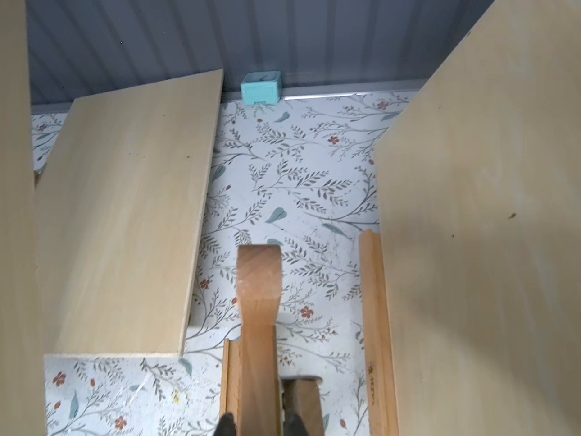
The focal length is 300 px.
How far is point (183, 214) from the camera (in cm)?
38.7
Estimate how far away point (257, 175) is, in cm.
44.8
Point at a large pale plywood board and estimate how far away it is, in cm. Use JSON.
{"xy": [120, 194], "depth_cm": 42.7}
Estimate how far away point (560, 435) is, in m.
0.156
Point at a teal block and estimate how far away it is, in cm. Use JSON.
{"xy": [261, 83], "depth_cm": 46.7}
